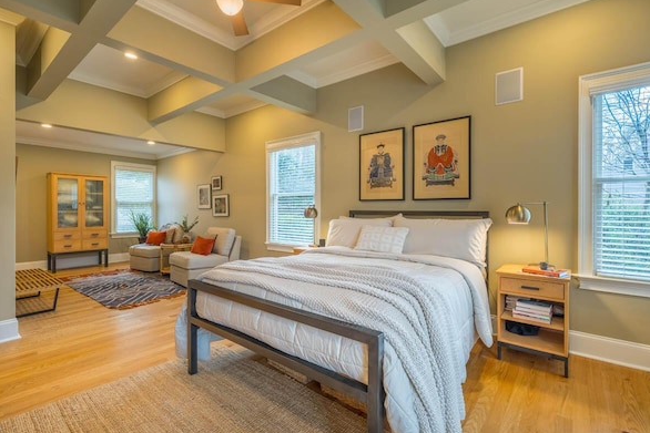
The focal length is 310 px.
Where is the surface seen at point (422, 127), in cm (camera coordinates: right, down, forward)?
(105, -96, 337)

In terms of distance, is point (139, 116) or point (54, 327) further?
point (139, 116)

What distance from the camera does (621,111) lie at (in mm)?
2481

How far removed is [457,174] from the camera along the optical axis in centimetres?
317

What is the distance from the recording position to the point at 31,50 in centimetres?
315

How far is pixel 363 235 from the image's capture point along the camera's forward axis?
3150 millimetres

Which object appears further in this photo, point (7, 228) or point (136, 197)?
point (136, 197)

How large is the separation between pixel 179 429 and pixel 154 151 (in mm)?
6902

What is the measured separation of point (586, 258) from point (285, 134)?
3730 mm

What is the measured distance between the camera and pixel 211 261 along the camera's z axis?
4.85 metres

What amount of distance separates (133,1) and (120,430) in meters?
2.56

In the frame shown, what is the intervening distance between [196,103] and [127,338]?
2745mm

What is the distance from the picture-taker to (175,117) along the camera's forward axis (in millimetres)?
4697

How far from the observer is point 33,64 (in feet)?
10.4

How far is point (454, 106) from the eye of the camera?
126 inches

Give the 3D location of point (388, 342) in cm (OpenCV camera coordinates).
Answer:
(27, 55, 136)

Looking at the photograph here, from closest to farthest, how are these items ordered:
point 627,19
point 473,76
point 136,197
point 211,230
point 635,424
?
point 635,424 < point 627,19 < point 473,76 < point 211,230 < point 136,197

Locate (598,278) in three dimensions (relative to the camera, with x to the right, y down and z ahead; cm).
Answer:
(217, 49, 253)

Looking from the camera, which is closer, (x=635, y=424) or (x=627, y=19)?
(x=635, y=424)

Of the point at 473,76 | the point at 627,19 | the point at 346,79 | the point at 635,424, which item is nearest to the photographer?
the point at 635,424

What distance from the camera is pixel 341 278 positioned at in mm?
1914

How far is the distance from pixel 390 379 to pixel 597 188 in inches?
96.9

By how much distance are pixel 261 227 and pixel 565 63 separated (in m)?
4.16
